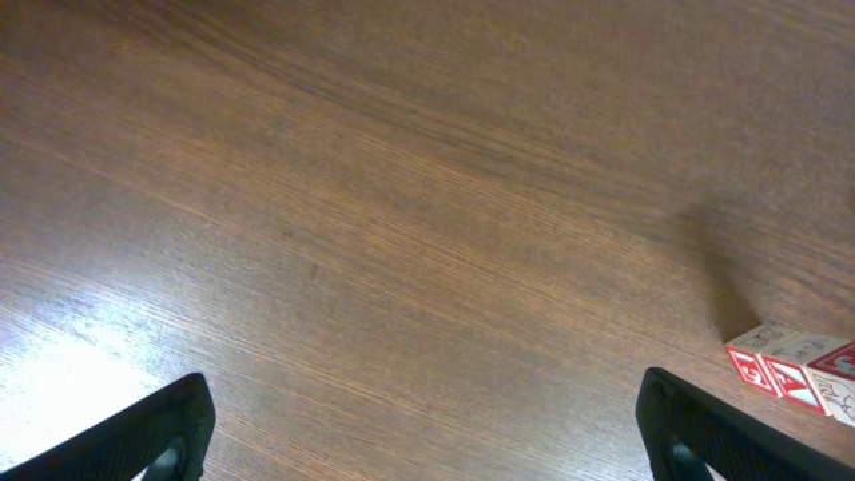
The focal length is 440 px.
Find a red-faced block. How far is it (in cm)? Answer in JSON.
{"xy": [764, 338], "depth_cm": 27.2}
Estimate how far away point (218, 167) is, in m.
0.302
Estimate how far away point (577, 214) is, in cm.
29.5
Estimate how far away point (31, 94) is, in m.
0.307
